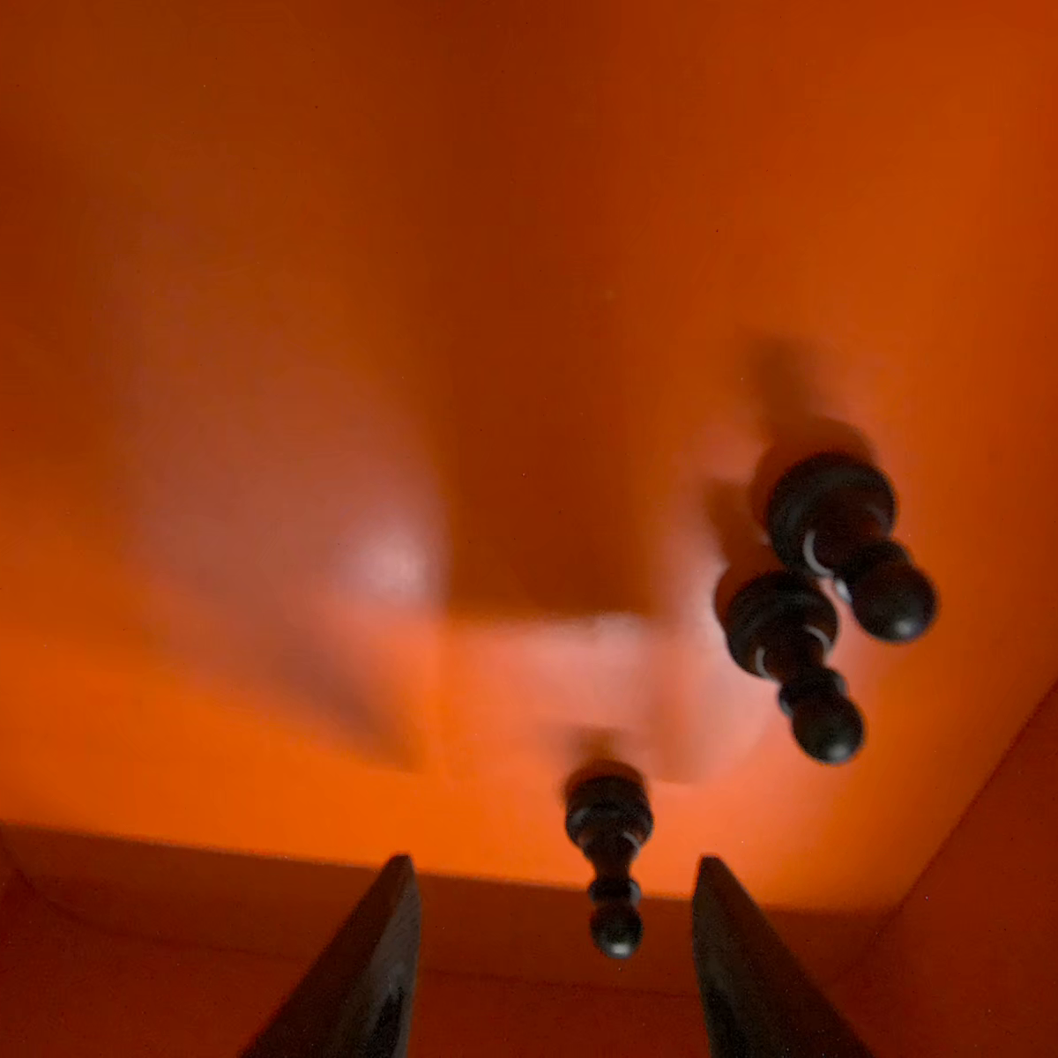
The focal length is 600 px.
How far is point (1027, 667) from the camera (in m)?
0.09
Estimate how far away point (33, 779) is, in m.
0.11
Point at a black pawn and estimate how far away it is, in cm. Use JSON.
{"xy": [779, 619], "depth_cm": 8.0}
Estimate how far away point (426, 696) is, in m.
0.10
